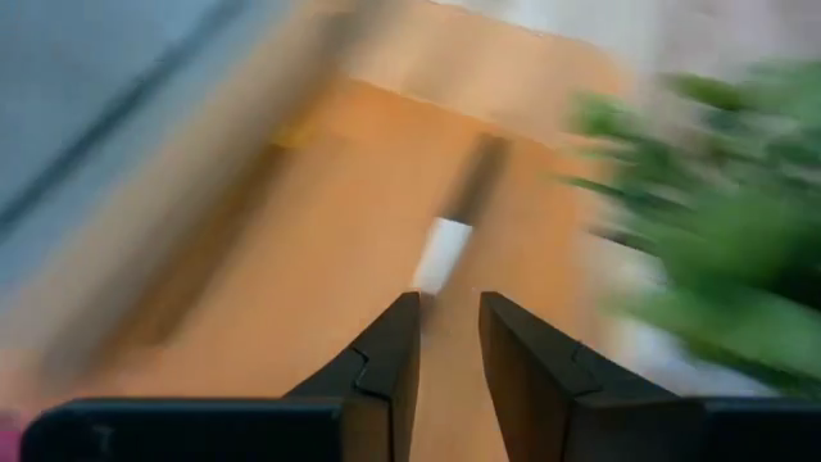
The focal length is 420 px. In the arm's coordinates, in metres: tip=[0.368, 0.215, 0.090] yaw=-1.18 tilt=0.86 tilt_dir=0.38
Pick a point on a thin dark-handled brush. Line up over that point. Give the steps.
Thin dark-handled brush: pixel (452, 231)
Spot straight below the gripper: (434, 379)
Error right in the image ≈ 0.012 m
Error up in the image ≈ 0.079 m
Image right, in the arm's axes = (cos(yaw), sin(yaw)) = (cos(-1.18), sin(-1.18)) = (0.381, -0.925)
Image up, in the arm's axes = (-sin(yaw), cos(yaw)) = (0.925, 0.381)
Move = error right × image right + error up × image up = 0.012 × (0.381, -0.925) + 0.079 × (0.925, 0.381) = (0.078, 0.019) m
Target = tip + move = (0.368, 0.215) + (0.078, 0.019) = (0.446, 0.234) m
Distance to move = √(0.078² + 0.019²) = 0.080 m
Lined up already (within 0.02 m)? 0.080 ≥ 0.02, so no
